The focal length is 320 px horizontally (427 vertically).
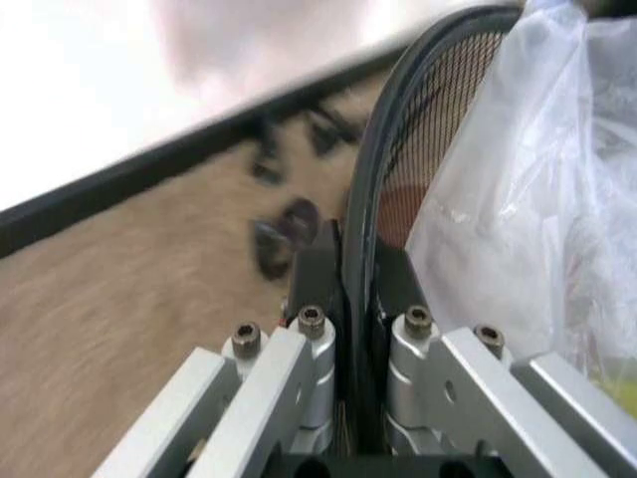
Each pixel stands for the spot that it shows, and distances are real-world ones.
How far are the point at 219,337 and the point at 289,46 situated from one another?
0.270m

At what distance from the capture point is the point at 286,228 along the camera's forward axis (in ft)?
1.461

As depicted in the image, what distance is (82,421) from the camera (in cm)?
33.1

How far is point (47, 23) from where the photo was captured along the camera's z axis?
25.3cm

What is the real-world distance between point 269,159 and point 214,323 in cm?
18.7

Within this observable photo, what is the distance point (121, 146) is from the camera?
343 millimetres

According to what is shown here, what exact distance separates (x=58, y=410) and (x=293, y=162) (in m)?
0.349

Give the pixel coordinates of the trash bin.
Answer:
[398, 168]

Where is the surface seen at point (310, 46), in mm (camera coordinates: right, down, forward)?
(-10, -180, 399)

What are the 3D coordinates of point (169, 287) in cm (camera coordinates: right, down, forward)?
(-17.8, 4.2, 38.8)

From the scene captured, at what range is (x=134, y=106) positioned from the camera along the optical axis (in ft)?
1.047

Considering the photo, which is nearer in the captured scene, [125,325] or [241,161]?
[125,325]

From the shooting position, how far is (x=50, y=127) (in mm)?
287

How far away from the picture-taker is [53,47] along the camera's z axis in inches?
10.29

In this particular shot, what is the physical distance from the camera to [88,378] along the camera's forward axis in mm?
343

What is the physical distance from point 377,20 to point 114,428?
18.93 inches

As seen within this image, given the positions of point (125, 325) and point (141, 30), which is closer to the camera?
point (141, 30)

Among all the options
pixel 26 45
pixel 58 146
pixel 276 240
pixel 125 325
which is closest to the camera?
pixel 26 45
